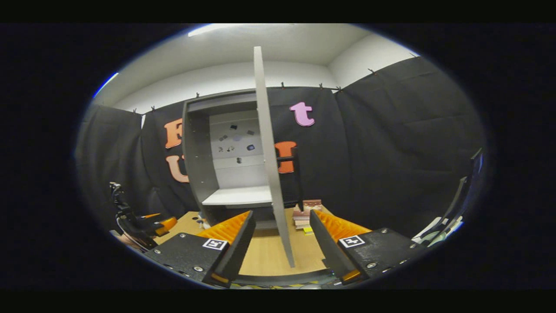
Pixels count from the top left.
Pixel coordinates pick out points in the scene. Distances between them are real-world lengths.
Input: What's the distance between pixel x=222, y=202 and pixel x=313, y=181? Say it as you would aloud.
Output: thirty inches
Input: How much more depth does pixel x=306, y=125 have than pixel x=222, y=202? Say it as you would aloud.
Output: seventeen inches
Input: What's the z-distance of pixel x=203, y=161 from the camera? Say it as you would aloud.
Output: twenty-six inches
